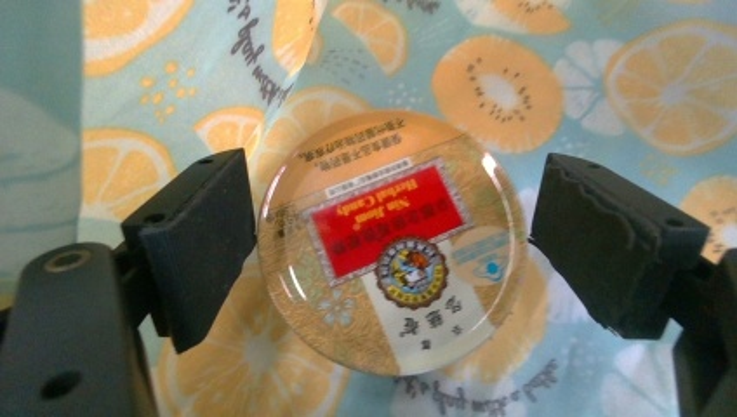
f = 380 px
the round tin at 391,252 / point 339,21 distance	10.3 centimetres.
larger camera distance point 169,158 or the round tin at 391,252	Point 169,158.
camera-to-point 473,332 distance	7.6 centimetres.
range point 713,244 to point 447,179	10.5 centimetres.
